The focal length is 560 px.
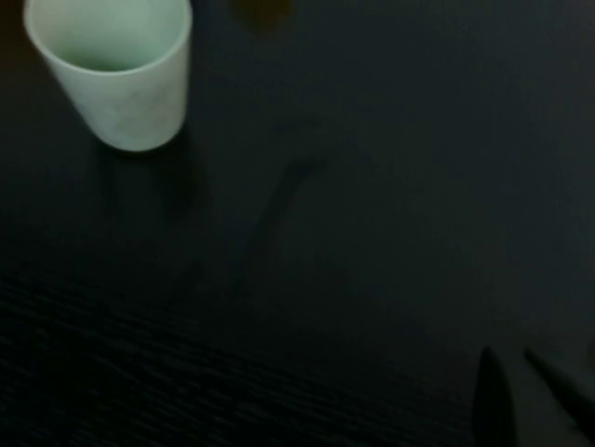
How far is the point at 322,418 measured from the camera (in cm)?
30.0

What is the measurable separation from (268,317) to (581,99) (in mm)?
282

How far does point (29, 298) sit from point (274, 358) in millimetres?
137

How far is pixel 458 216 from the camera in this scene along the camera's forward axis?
0.360 m

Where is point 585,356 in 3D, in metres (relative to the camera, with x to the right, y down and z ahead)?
(0.173, 0.074, 0.333)

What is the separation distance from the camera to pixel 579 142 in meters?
0.395

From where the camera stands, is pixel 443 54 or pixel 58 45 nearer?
pixel 58 45

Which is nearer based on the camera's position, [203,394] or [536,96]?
[203,394]

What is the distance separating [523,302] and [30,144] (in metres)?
0.314

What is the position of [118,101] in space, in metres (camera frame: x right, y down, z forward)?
(-0.088, -0.067, 0.292)

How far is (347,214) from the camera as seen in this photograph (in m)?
0.350

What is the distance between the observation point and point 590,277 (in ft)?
1.163

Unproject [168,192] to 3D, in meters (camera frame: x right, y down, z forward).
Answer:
(-0.074, -0.023, 0.342)

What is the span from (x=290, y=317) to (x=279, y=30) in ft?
0.685

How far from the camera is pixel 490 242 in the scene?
0.355 meters

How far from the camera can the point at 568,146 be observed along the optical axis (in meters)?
0.392

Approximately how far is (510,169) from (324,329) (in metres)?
0.171

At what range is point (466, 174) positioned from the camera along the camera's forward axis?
37.3cm

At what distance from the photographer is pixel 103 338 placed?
30.2 cm

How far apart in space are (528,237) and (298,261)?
0.149m

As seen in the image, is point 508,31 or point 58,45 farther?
point 508,31
